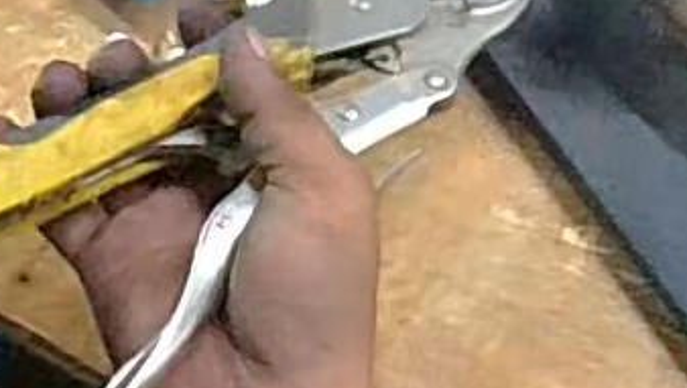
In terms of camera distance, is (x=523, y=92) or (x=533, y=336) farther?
(x=523, y=92)

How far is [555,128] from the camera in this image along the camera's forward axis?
45.4 centimetres

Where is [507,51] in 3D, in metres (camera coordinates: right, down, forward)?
(0.066, -0.057, 0.470)

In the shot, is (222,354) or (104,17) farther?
(104,17)

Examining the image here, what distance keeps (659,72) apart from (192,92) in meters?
0.209

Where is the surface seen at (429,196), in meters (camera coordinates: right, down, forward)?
(0.033, 0.001, 0.450)

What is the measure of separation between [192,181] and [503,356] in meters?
0.133

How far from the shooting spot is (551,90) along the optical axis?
1.520ft

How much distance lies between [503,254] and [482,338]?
37mm

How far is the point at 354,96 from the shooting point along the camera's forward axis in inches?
14.01

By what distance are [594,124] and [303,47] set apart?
0.489 ft

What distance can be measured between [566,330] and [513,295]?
0.023m

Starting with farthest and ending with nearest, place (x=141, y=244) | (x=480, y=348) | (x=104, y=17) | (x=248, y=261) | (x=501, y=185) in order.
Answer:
(x=104, y=17)
(x=501, y=185)
(x=480, y=348)
(x=141, y=244)
(x=248, y=261)

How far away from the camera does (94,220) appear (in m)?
0.352

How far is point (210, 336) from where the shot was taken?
315 mm

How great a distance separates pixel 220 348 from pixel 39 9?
249 millimetres

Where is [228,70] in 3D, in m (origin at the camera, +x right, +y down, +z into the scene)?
(-0.032, -0.035, 0.326)

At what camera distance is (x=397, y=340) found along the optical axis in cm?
41.1

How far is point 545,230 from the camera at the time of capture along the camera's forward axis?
44.6 cm

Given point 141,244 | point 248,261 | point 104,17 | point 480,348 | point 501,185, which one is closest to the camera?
point 248,261

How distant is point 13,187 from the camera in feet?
1.045

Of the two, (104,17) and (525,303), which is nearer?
(525,303)

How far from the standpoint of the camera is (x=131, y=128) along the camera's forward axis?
1.094 ft
